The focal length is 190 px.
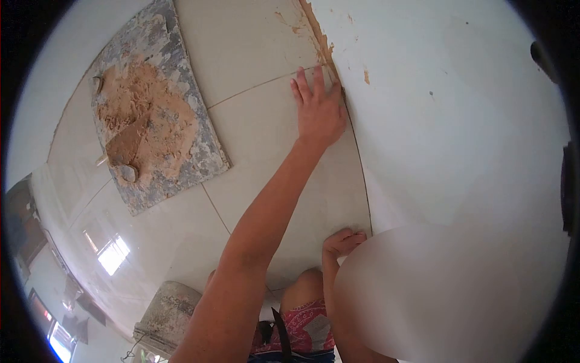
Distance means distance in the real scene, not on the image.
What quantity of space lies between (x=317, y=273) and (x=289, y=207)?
0.29 m

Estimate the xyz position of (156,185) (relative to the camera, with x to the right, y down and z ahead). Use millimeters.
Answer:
(-374, -9, 417)

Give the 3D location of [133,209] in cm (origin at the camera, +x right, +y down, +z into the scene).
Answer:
(-51.6, 7.0, 44.2)

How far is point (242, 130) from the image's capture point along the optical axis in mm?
396

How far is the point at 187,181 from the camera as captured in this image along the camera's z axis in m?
0.42

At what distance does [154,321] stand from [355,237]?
2.395ft

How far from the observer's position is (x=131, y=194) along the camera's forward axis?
0.42 meters

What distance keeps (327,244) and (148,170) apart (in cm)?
54.0

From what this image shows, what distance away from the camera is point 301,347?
0.35 metres

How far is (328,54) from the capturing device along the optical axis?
1.080ft

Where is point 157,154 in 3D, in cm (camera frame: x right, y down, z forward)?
(-34.6, -8.8, 38.4)

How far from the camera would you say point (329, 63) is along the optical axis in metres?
0.34

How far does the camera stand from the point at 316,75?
0.31 meters

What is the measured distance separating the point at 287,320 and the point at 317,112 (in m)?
0.52

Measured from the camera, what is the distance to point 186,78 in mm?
318

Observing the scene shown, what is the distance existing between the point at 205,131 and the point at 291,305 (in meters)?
0.50

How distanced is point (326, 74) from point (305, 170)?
0.701ft

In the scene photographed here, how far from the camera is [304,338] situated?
0.36 meters
